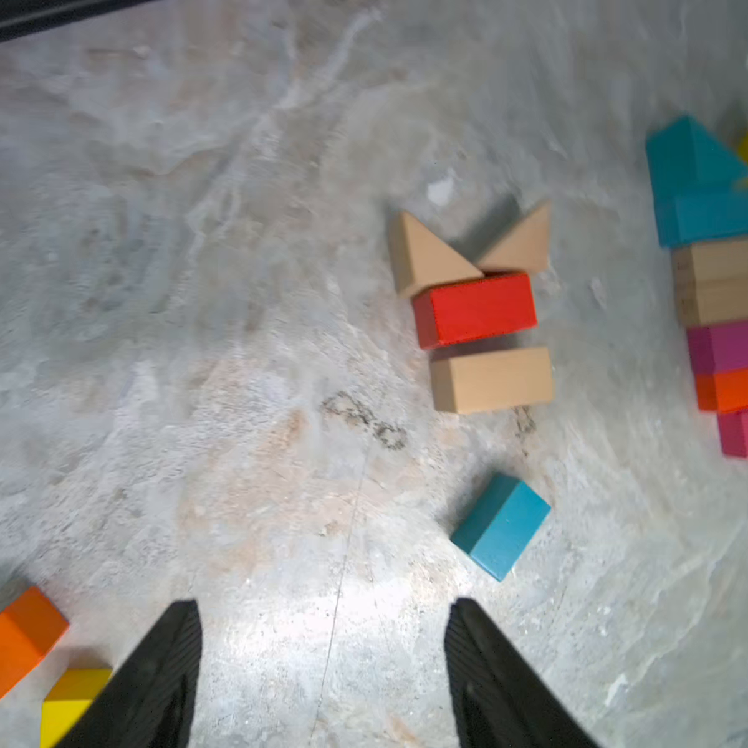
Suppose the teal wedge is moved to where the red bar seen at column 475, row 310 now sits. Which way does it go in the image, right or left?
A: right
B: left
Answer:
B: left
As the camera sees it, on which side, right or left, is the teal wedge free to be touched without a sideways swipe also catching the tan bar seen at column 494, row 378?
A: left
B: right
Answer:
B: right
